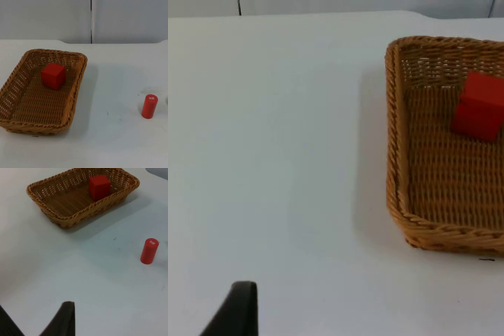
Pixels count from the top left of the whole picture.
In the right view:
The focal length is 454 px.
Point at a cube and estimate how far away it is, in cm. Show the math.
Location: (479, 108)
Edge pixels: (473, 138), (489, 75)
Apparent size = sqrt((489 - 473)**2 + (138 - 75)**2) = 65 px
Actual size ~ 7.0 cm
Distance = focal length * actual size / apparent size = 454 * 7.0 / 65 = 48.9 cm
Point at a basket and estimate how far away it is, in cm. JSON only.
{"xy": [393, 149], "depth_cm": 44.9}
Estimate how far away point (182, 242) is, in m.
0.468
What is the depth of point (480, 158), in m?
0.502
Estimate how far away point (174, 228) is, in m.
0.480
